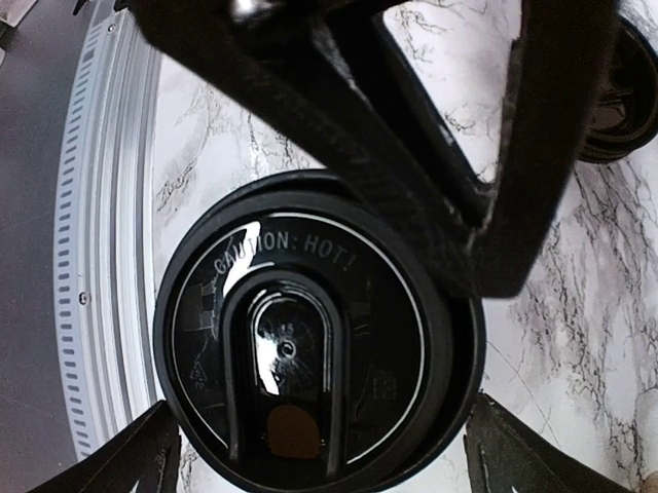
[request] Is it correct to say that the black lid @ <299, 350> sits farther from the camera than the metal rail @ <104, 258>?
[reply] no
[request] Would the metal rail @ <104, 258> sit on the left once the photo is rotated through 180 degrees?
[reply] no
[request] Should a planner that only sees the right half of the picture be able to grasp the metal rail @ <104, 258>?
[reply] no
[request] If the camera were focused on the metal rail @ <104, 258>, would switching to the black lid @ <299, 350> mean focusing farther away?
[reply] no
